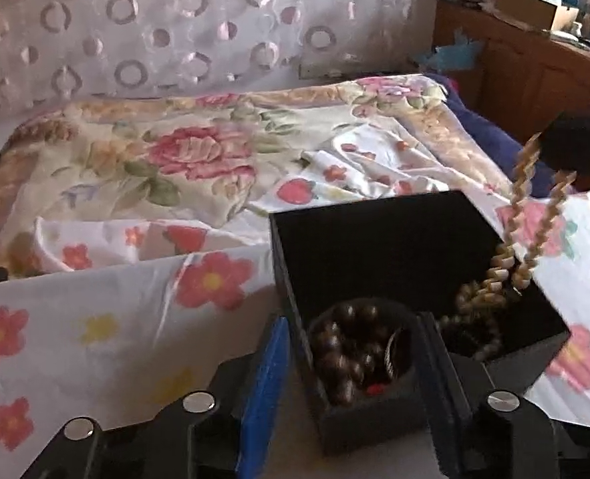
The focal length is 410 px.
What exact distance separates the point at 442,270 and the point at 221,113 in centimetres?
100.9

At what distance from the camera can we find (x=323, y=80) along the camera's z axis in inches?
78.68

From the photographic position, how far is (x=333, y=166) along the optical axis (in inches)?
35.21

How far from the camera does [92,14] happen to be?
58.56 inches

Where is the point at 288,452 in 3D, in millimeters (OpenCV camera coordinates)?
(-6, 106, 186)

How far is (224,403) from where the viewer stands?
0.268 feet

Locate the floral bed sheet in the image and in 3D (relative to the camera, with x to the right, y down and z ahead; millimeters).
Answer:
(99, 355), at (-124, 72, 229)

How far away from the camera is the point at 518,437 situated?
0.06m

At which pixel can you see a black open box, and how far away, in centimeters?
(346, 238), 25.2 centimeters

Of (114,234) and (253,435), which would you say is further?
(114,234)

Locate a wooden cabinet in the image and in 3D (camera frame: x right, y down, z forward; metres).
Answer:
(553,81), at (0.995, -0.618, 1.287)

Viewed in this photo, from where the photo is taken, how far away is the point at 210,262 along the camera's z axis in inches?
11.41

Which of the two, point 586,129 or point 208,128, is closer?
point 586,129

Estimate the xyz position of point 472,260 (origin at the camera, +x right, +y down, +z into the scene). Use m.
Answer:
(0.112, 0.014, 0.243)

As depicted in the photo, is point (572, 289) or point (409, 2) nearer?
point (572, 289)

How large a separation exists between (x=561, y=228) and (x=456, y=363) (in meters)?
0.30

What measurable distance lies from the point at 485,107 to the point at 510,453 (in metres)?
1.98

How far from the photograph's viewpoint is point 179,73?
5.899 ft

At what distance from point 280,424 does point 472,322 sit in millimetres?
122

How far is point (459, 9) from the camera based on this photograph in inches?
66.93

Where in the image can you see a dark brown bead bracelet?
(353, 355)
